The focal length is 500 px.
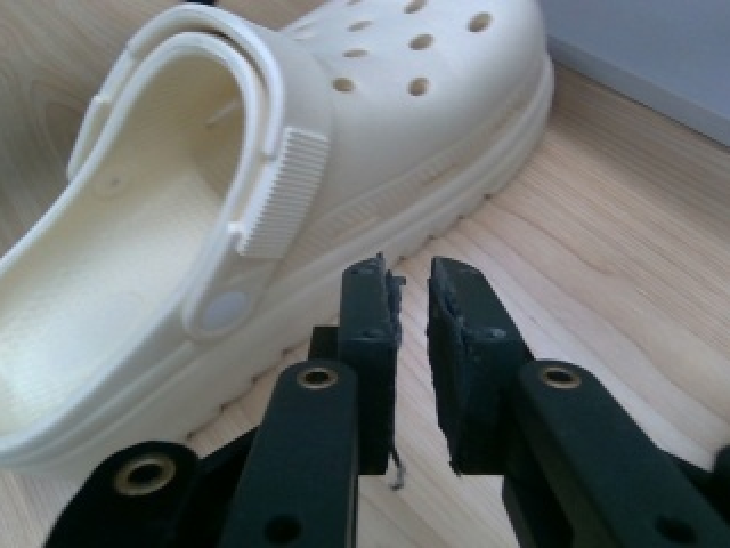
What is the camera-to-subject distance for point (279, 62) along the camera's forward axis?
0.407ft

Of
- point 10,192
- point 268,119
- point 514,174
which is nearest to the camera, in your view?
point 268,119

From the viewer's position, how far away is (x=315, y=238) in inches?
6.36

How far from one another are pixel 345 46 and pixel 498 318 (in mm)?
125

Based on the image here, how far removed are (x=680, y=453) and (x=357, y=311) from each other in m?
0.135

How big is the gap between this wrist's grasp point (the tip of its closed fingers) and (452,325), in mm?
28

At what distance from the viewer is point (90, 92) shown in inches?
11.68

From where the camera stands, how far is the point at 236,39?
0.128 metres

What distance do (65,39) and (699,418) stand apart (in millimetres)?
405

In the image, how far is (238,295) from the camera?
14.8cm

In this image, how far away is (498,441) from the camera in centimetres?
7.8

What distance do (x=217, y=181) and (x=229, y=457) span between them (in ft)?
0.509

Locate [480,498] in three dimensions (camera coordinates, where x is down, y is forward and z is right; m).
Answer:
(0.074, 0.162, 0.038)

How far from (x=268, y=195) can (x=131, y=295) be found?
87 millimetres

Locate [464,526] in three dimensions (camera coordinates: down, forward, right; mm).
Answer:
(81, 159, 32)

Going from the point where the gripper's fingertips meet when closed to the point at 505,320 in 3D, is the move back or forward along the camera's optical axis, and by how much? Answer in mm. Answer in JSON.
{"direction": "back", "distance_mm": 32}

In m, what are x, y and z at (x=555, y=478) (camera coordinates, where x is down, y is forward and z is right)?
(0.024, 0.058, 0.022)

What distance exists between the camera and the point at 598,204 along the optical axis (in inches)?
7.98

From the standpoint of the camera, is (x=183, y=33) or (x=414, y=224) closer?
(x=183, y=33)

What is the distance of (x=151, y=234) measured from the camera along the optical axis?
19.5cm

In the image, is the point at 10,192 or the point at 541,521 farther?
the point at 10,192

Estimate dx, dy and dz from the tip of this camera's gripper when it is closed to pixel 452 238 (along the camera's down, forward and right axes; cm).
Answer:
(-2.1, 9.6, 2.7)

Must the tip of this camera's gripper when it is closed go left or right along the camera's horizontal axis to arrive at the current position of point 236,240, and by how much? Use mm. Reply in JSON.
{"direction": "left", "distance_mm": 44}

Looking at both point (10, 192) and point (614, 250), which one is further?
point (10, 192)

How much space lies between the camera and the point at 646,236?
0.633ft

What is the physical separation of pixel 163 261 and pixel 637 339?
0.177m

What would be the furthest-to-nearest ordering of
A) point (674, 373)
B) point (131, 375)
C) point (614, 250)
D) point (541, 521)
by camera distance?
point (614, 250) > point (674, 373) > point (131, 375) > point (541, 521)
